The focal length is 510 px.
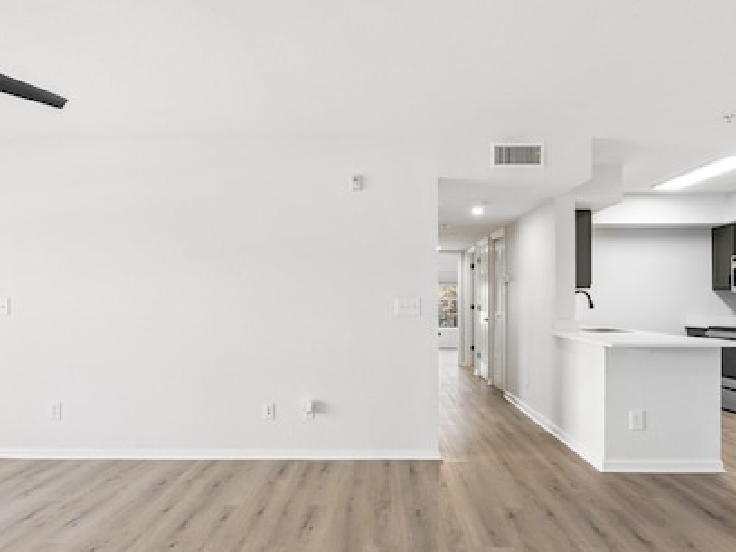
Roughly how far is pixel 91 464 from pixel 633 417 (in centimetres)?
390

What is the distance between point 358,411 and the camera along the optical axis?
3.83 m

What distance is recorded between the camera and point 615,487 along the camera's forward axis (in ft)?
10.3

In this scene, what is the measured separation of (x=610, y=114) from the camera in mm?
3450

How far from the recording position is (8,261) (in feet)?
13.3

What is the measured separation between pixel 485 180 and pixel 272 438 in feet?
8.43

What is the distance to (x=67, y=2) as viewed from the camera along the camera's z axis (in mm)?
2306

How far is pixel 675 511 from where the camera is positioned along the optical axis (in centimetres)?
276

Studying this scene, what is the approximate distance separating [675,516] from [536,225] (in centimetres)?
311

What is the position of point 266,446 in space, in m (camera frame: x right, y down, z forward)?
(-0.76, 1.29, 3.82)

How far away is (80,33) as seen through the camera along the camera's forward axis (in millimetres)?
2553

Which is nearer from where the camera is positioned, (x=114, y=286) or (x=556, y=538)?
(x=556, y=538)

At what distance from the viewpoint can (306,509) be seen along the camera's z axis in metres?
2.85

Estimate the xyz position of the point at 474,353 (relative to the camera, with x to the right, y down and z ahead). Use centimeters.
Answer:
(187, 137, 879)

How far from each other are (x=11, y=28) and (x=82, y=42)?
283 millimetres

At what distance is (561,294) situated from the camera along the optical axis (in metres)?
4.62

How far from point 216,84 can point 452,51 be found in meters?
1.39

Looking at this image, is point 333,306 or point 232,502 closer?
point 232,502

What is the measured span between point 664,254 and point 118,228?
5.98 metres

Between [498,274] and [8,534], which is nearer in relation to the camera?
[8,534]

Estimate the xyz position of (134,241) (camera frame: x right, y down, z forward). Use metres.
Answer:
(-1.77, -0.25, 3.99)

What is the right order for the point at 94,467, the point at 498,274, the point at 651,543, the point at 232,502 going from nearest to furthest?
the point at 651,543 < the point at 232,502 < the point at 94,467 < the point at 498,274

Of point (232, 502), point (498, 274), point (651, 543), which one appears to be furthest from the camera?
point (498, 274)
